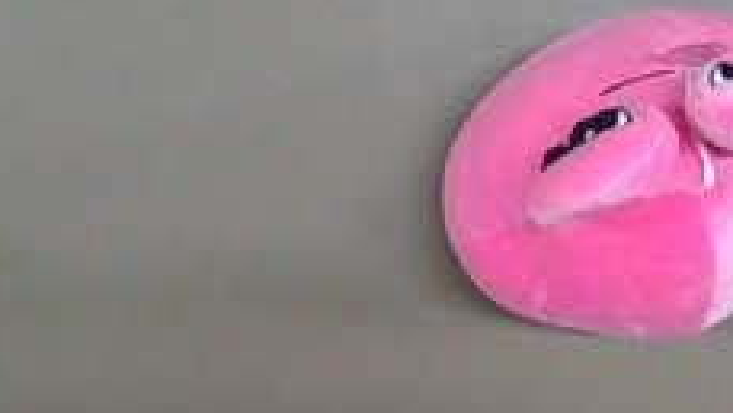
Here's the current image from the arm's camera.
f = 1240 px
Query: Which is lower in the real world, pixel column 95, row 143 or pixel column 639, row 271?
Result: Pixel column 95, row 143
